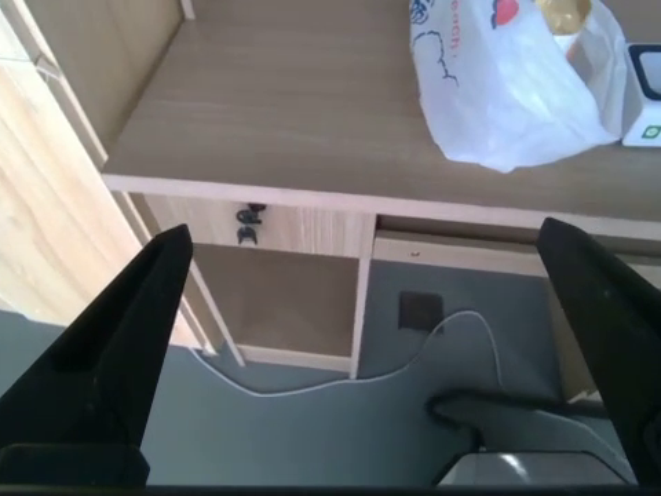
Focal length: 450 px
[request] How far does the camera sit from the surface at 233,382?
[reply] It's 109.9 centimetres away.
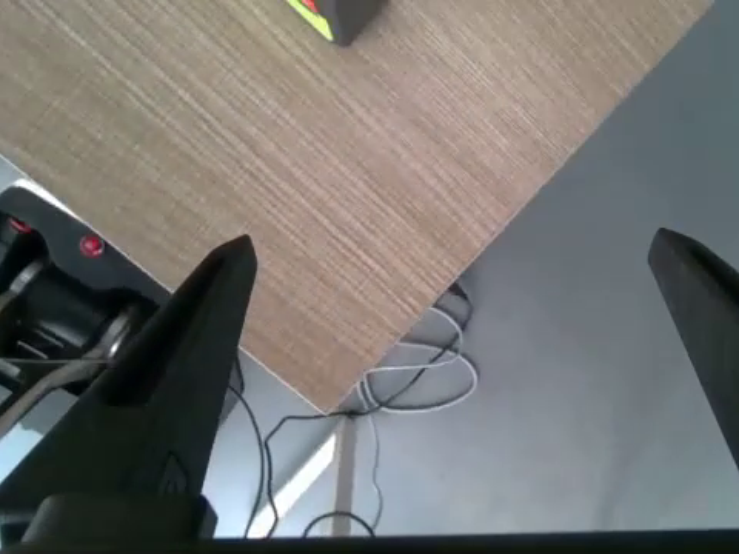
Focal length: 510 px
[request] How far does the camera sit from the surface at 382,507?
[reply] It's 108.7 centimetres away.
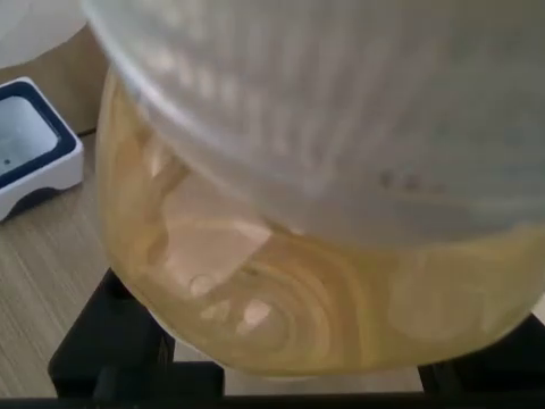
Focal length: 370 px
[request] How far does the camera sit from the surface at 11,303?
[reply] It's 30.4 centimetres away.
